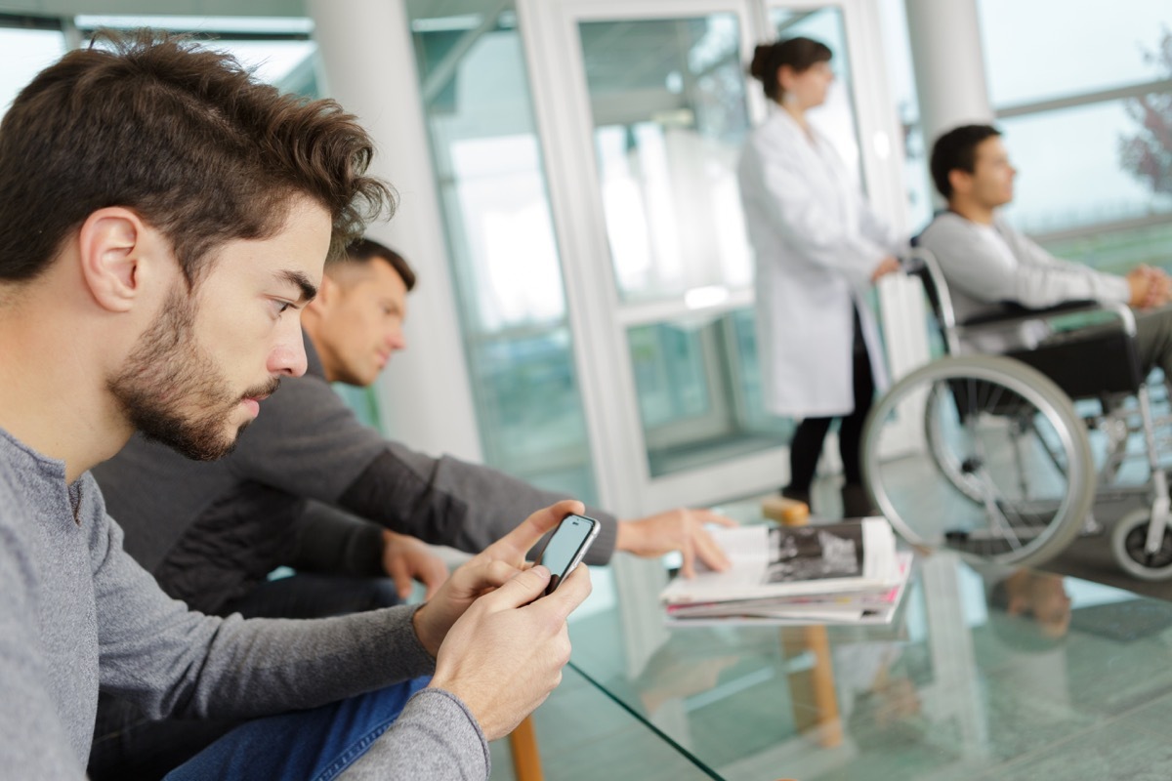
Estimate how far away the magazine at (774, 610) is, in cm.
121.2
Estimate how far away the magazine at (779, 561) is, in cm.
128.8
